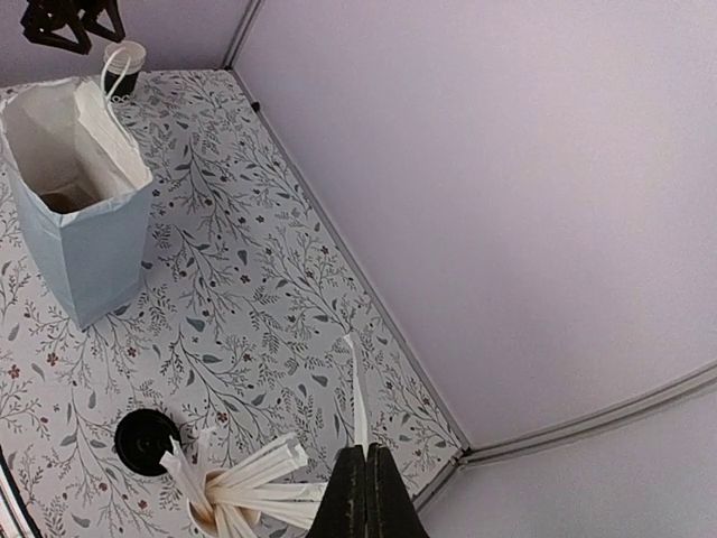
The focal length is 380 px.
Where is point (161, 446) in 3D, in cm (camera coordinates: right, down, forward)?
(-26.1, 23.7, 41.8)

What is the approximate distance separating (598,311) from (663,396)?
17.9 centimetres

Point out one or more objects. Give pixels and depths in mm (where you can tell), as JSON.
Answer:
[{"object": "held stirrer", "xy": [356, 392]}, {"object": "stirrer cup", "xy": [224, 504], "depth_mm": 356}, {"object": "bag", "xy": [70, 230], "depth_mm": 282}]

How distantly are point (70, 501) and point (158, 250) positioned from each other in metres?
0.41

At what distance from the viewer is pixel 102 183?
42.8 centimetres

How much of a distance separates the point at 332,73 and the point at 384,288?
466 millimetres

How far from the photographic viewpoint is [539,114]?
0.49 metres

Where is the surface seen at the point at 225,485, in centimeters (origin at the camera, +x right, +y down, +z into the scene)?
(-15.2, 24.8, 36.5)

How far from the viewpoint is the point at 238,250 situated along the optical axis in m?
0.67

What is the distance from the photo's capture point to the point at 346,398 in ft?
2.08

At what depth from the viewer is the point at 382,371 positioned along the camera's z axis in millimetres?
704

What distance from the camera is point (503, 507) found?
19.41 inches

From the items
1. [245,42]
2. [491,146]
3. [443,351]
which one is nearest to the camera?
[491,146]

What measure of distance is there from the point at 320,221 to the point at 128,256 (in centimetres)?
46.4

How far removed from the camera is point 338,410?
0.61 meters

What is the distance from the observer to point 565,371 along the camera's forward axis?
56.2 centimetres

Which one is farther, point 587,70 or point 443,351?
point 443,351

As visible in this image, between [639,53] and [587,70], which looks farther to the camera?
[587,70]
